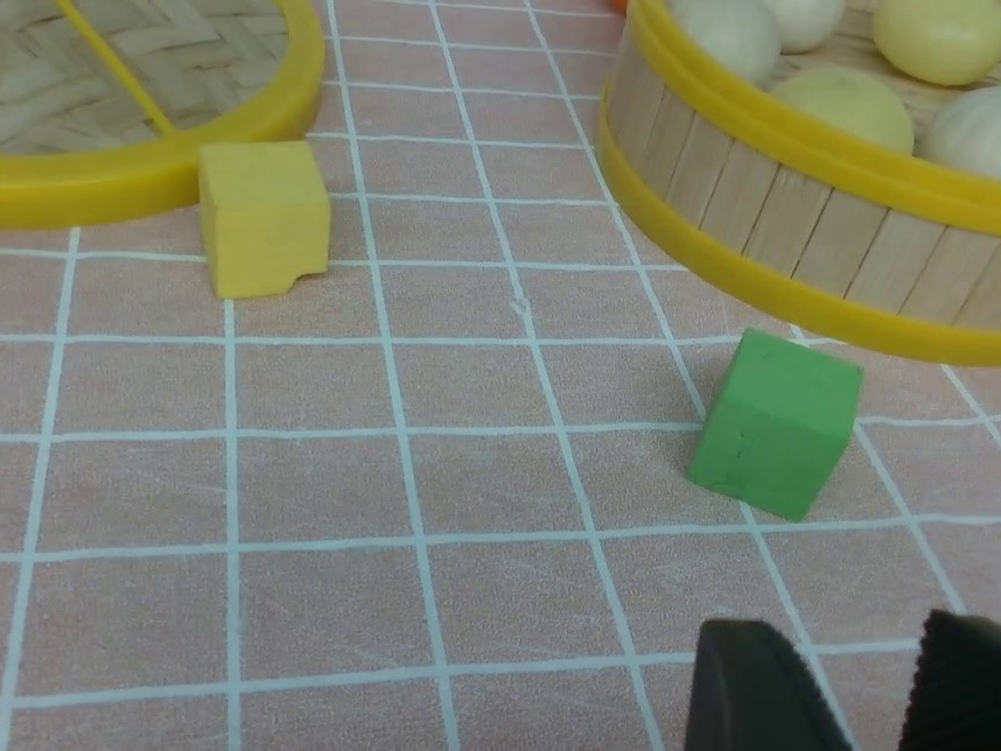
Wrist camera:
Does the green cube at [781, 418] measure wider than 2 cm? Reply YES or NO. YES
Taking the green cube at [781, 418] as the fixed target, in which direction, right or left, must the steamer basket at [946, 266] travel within the frame? Left
Considering only the vertical axis of the image, is the green cube at [781, 418] down or up from the steamer basket at [946, 266]? Down
